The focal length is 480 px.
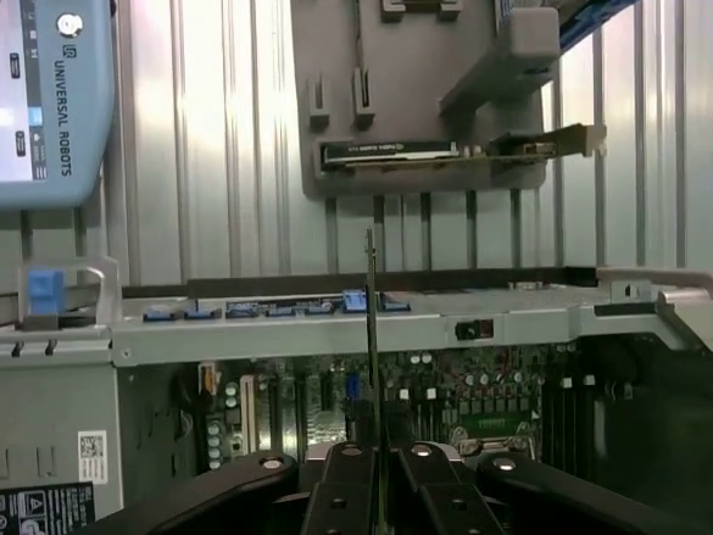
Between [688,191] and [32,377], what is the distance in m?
0.522

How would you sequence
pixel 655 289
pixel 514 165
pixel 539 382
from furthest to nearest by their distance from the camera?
pixel 539 382
pixel 514 165
pixel 655 289

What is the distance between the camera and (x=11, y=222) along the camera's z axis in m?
0.369

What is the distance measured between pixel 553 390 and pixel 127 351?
333 mm

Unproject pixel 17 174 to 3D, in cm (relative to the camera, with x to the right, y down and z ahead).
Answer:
(-24.1, -6.6, 33.9)

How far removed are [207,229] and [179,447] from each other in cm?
16.6

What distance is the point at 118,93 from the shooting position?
378 mm

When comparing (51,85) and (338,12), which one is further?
(338,12)

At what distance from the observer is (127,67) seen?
1.241 ft

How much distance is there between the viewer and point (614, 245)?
17.00 inches

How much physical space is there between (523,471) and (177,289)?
1.094 ft

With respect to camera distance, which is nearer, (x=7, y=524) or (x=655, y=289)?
(x=7, y=524)

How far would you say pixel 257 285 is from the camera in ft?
1.245

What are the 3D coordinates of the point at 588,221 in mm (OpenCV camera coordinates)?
(208, -41, 428)

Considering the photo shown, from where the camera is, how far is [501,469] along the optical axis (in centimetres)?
10.0

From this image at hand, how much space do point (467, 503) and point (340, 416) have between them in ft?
1.026

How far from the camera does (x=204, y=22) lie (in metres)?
0.385

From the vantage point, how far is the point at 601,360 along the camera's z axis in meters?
0.395

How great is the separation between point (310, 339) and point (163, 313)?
7.8 cm

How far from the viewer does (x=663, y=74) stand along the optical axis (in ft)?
1.423

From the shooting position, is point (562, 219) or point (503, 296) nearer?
point (503, 296)

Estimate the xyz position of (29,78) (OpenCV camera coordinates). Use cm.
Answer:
(-22.9, -13.3, 33.6)

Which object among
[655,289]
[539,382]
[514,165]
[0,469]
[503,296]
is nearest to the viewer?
[0,469]
